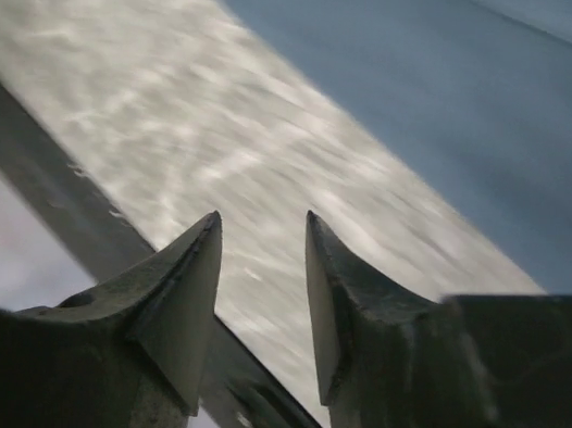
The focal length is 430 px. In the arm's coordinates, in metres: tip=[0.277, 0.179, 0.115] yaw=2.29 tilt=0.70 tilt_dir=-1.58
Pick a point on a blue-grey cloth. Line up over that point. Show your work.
Blue-grey cloth: pixel (410, 43)
Going straight down, the gripper lands at: (373, 137)
Gap right in the image ≈ 0.014 m
Gap up in the image ≈ 0.049 m
Image right, in the arm's axes = (cos(yaw), sin(yaw)) = (cos(2.29), sin(2.29)) = (-0.659, 0.752)
Image up, in the arm's axes = (-sin(yaw), cos(yaw)) = (-0.752, -0.659)
Move = gap right * image right + gap up * image up = 0.014 * (-0.659, 0.752) + 0.049 * (-0.752, -0.659) = (-0.046, -0.022) m
New position = tip + move = (0.277, 0.179) + (-0.046, -0.022) = (0.231, 0.157) m
Length of the move = sqrt((-0.046)^2 + (-0.022)^2) = 0.051 m
Lined up before moving (within 0.02 m)? 0.051 >= 0.02, so no
